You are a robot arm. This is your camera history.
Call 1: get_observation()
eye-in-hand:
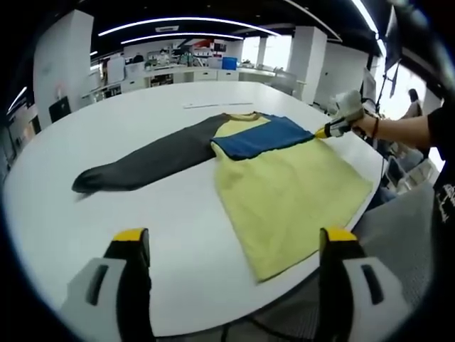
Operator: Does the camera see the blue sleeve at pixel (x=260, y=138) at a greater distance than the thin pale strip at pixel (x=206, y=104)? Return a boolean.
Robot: false
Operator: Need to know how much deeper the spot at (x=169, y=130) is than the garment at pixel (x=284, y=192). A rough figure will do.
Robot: approximately 13 cm
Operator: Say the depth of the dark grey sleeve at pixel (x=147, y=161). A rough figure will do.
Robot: approximately 26 cm
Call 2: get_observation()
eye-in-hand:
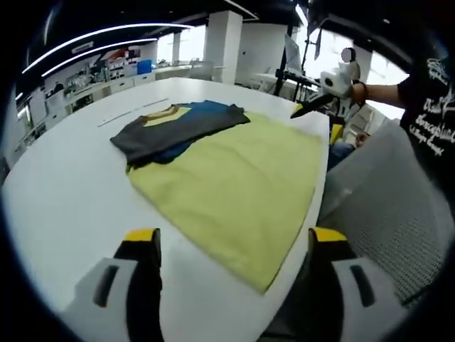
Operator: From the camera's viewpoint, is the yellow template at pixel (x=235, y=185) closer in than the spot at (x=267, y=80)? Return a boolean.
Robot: true
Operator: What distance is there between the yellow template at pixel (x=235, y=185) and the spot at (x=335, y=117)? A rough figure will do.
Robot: approximately 28 cm
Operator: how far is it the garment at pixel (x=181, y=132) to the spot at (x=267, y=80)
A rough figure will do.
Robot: approximately 216 cm
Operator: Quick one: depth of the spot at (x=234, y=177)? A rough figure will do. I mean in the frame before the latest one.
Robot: approximately 26 cm
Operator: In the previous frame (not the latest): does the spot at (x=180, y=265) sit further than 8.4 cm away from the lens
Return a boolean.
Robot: true
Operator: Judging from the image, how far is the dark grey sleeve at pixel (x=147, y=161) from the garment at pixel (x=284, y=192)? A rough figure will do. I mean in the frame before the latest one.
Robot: approximately 27 cm
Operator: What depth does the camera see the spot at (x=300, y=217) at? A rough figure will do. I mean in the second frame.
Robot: approximately 17 cm
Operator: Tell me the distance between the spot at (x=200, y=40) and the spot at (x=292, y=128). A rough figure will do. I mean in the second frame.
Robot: approximately 600 cm
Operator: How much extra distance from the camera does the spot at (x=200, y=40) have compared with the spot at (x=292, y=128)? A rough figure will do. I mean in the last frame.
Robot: approximately 361 cm
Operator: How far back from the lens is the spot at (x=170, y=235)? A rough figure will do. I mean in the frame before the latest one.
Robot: approximately 17 cm
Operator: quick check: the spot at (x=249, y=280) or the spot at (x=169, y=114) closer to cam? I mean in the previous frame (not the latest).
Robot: the spot at (x=249, y=280)
